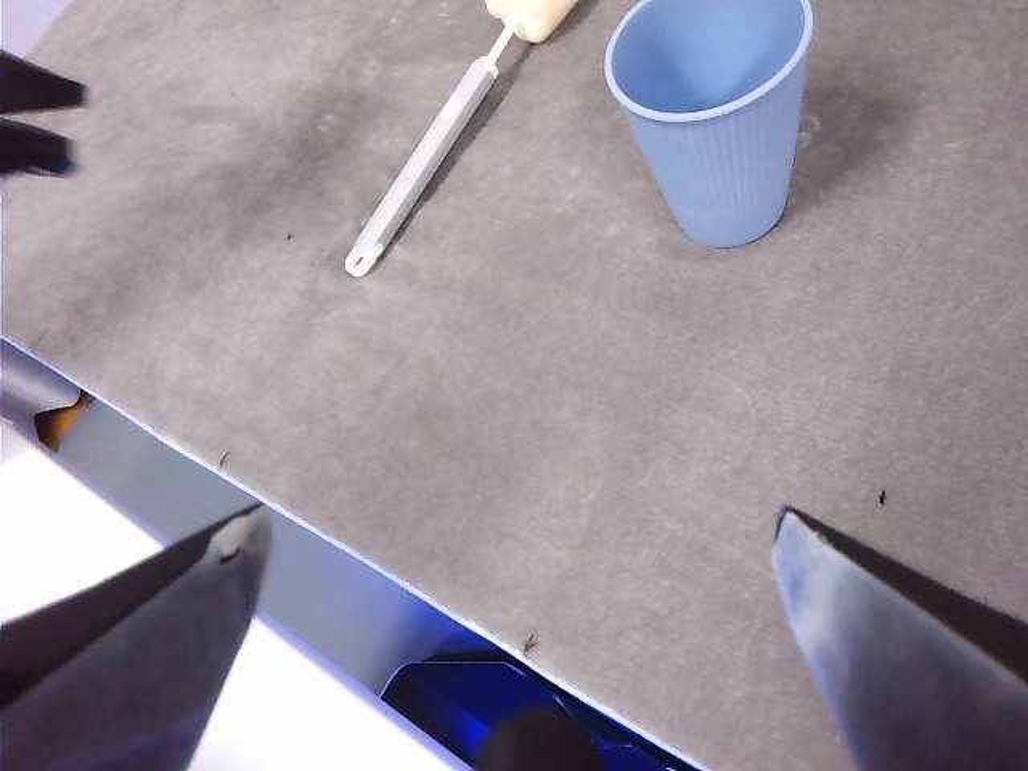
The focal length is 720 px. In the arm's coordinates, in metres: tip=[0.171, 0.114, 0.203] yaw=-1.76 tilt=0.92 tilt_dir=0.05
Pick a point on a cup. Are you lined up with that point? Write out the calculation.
Cup: at (717, 130)
Spot straight below the gripper: (663, 675)
Error right in the image: about 0.051 m
Error up in the image: about 0.185 m
Image right, in the arm's axes = (cos(yaw), sin(yaw)) = (cos(-1.76), sin(-1.76)) = (-0.188, -0.982)
Image up, in the arm's axes = (-sin(yaw), cos(yaw)) = (0.982, -0.188)
Move = error right * image right + error up * image up = 0.051 * (-0.188, -0.982) + 0.185 * (0.982, -0.188) = (0.172, -0.085) m
Target = tip + move = (0.171, 0.114) + (0.172, -0.085) = (0.343, 0.029) m
Distance to move = sqrt(0.172^2 + (-0.085)^2) = 0.192 m
Lined up (within 0.02 m)? 0.192 >= 0.02, so no
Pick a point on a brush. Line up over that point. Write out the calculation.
Brush: at (426, 159)
Spot straight below the gripper: (663, 675)
Error right in the image: about -0.122 m
Error up in the image: about 0.311 m
Image right, in the arm's axes = (cos(yaw), sin(yaw)) = (cos(-1.76), sin(-1.76)) = (-0.188, -0.982)
Image up, in the arm's axes = (-sin(yaw), cos(yaw)) = (0.982, -0.188)
Move = error right * image right + error up * image up = -0.122 * (-0.188, -0.982) + 0.311 * (0.982, -0.188) = (0.328, 0.061) m
Target = tip + move = (0.171, 0.114) + (0.328, 0.061) = (0.499, 0.175) m
Distance to move = sqrt(0.328^2 + 0.061^2) = 0.334 m
Already lined up (within 0.02 m)? 0.334 >= 0.02, so no
